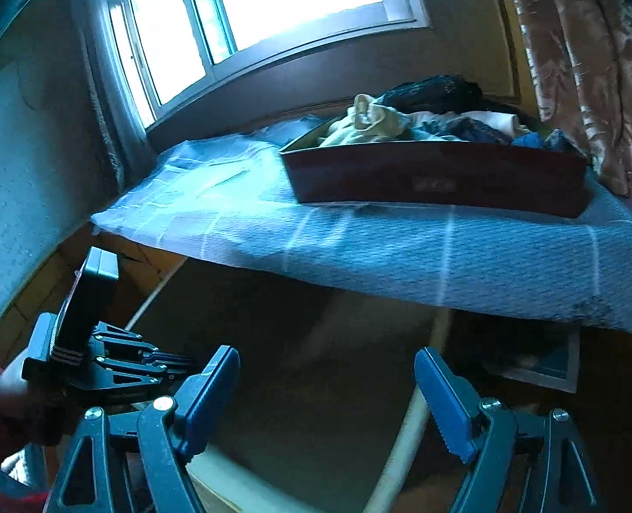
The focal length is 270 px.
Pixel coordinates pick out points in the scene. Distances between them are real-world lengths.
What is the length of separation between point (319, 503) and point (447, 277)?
0.23 meters

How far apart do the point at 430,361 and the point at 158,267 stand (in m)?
0.67

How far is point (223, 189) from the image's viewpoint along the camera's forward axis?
0.34 metres

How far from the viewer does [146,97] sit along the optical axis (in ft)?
3.56

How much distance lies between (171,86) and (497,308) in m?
1.45

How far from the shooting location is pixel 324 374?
279 millimetres

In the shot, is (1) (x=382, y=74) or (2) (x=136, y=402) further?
(1) (x=382, y=74)

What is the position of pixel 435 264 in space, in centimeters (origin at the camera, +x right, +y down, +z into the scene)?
(7.0, 0.4, 14.7)

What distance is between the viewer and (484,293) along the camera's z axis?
0.430 feet

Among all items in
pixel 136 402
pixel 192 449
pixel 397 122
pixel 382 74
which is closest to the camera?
pixel 192 449

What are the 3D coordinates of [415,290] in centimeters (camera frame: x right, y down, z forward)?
(5.9, 2.0, 15.1)

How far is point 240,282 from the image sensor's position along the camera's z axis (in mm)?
394

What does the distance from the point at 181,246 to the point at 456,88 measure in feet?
1.20

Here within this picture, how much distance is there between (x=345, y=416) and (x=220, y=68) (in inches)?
40.76

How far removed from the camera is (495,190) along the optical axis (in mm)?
165

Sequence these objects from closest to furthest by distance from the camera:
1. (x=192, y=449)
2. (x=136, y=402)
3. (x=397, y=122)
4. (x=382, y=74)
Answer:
(x=192, y=449) → (x=136, y=402) → (x=397, y=122) → (x=382, y=74)

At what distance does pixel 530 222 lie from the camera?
138 millimetres

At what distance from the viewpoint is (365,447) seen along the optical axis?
0.20 metres

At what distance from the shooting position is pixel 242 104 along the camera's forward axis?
692 mm

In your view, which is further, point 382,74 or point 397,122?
point 382,74

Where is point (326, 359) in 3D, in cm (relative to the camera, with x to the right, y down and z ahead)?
(1.2, 11.8, 29.1)

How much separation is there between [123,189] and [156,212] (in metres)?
1.10

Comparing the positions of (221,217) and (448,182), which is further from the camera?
(221,217)
